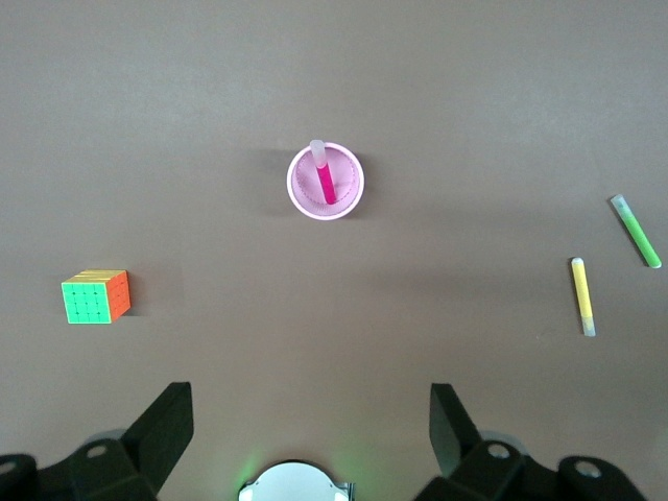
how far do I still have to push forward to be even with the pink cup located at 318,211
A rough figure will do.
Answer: roughly 36 cm
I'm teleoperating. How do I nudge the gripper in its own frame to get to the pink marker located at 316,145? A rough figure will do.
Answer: left: 1 cm, up: 16 cm, forward: 30 cm
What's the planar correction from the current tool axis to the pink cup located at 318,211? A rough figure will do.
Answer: left: 1 cm, up: 9 cm
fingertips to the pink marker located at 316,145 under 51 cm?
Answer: yes
